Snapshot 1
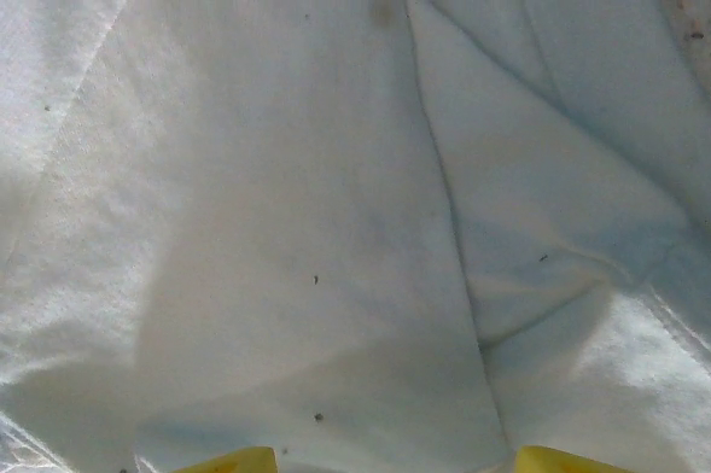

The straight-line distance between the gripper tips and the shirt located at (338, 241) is 6.1 cm.
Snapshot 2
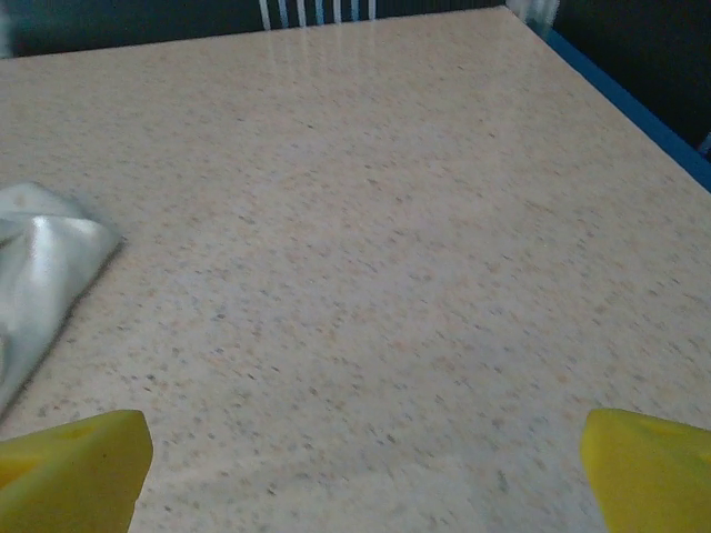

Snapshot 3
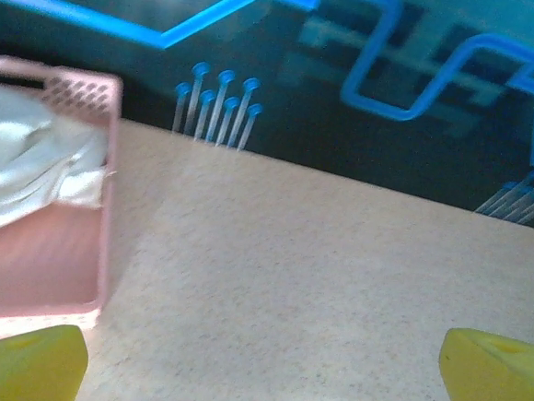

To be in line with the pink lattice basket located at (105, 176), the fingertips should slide 17.9 cm to the left.
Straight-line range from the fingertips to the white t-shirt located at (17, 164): 40.8 cm.
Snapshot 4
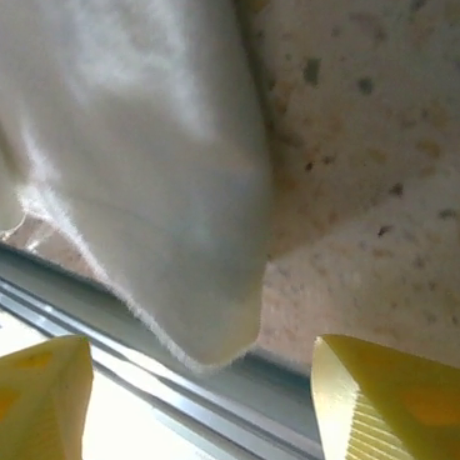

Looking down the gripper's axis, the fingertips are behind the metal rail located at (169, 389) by 7.3 cm.
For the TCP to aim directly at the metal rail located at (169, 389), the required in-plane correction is 1.2 cm to the left and 9.6 cm down.
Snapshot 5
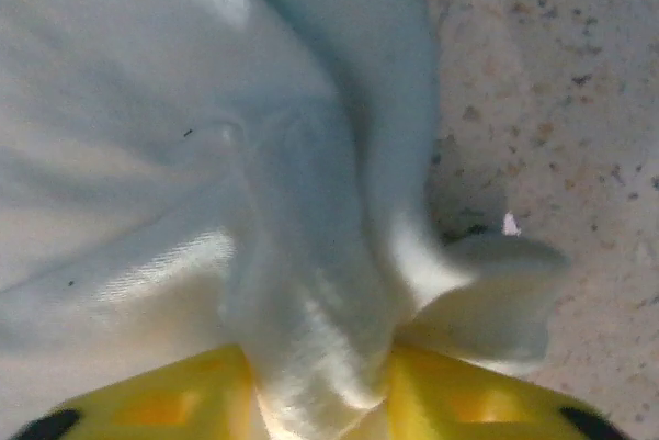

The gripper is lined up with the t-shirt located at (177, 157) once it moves 2.8 cm to the left and 4.3 cm up.
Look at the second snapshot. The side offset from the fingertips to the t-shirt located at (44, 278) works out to 16.4 cm to the left.
